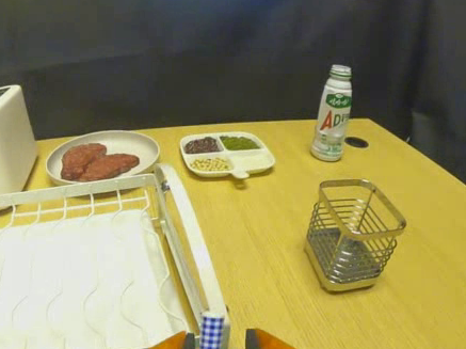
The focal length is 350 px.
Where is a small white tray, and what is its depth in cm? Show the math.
Location: (252, 161)
Opposite edges: (181, 154), (272, 154)
Apparent size = 272 - 181 = 91 px
Physical size ~ 15.9 cm
Distance from the camera = focal length * physical size / apparent size = 350 * 15.9 / 91 = 61.2 cm
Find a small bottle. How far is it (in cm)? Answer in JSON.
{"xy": [337, 95], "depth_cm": 54.6}
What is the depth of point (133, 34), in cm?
62.6
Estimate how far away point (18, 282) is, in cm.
33.5
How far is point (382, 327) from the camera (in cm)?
30.2
